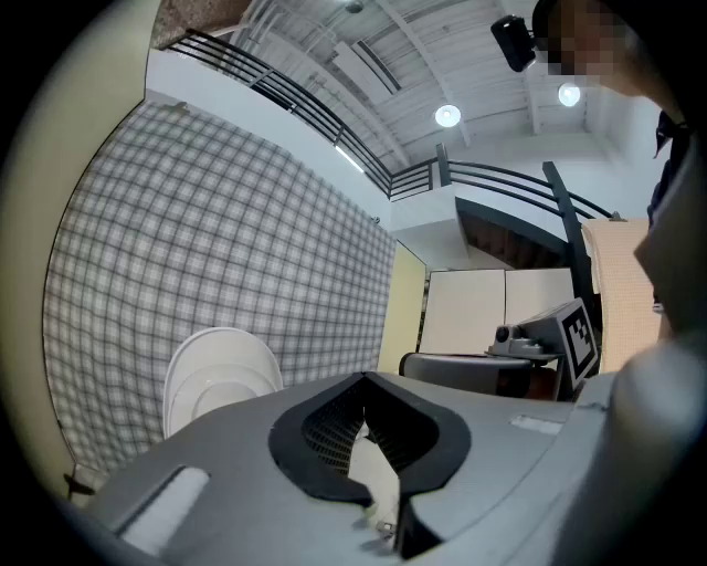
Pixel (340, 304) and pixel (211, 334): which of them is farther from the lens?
Pixel (340, 304)
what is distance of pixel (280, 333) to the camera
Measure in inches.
27.3 inches
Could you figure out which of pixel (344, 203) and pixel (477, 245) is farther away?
Pixel (477, 245)
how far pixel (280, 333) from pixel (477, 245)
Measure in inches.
137.1 inches
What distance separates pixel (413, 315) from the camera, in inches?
67.0 inches
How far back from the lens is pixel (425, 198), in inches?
91.5 inches
